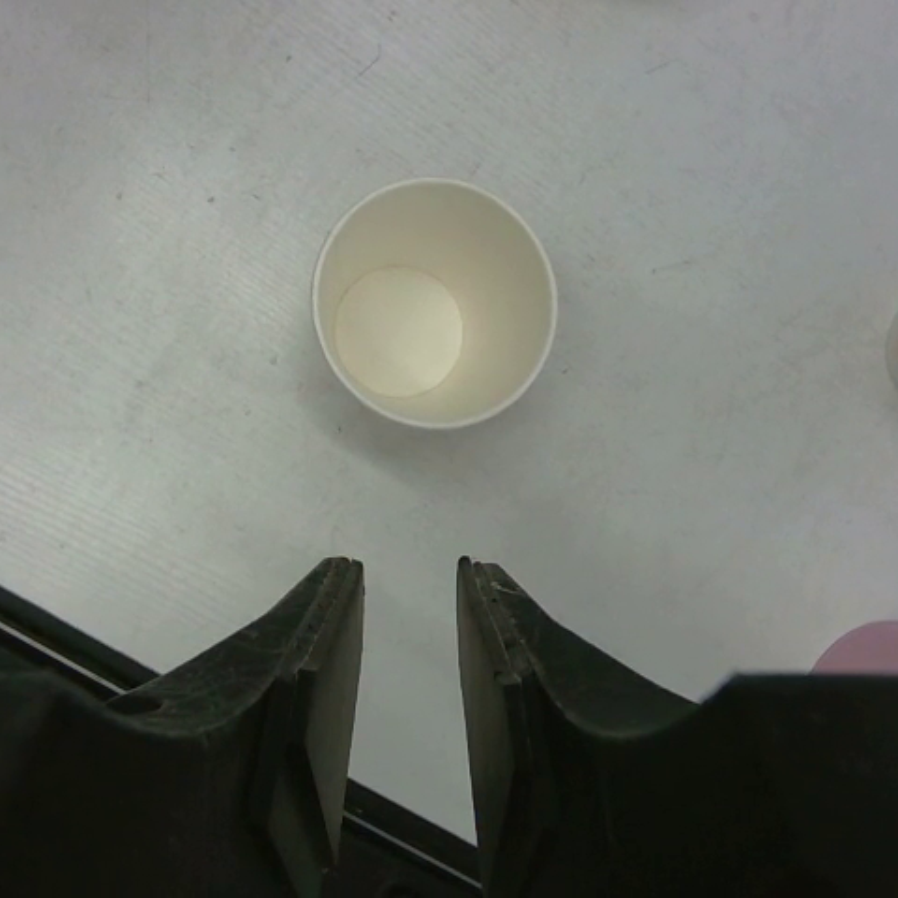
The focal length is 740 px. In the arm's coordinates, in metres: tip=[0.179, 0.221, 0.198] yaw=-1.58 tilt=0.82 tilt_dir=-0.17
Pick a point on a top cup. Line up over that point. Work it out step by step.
Top cup: at (434, 290)
Spot straight below the gripper: (330, 461)
Error right in the image ~ 0.048 m
Error up in the image ~ 0.079 m
Image right, in the arm's axes = (cos(yaw), sin(yaw)) = (cos(-1.58), sin(-1.58)) = (-0.009, -1.000)
Image up, in the arm's axes = (-sin(yaw), cos(yaw)) = (1.000, -0.009)
Move = error right * image right + error up * image up = 0.048 * (-0.009, -1.000) + 0.079 * (1.000, -0.009) = (0.079, -0.049) m
Goal = tip + move = (0.179, 0.221) + (0.079, -0.049) = (0.258, 0.172) m
Length of the move = sqrt(0.079**2 + (-0.049)**2) = 0.093 m
Lined up to begin with (within 0.02 m)? 0.093 >= 0.02, so no
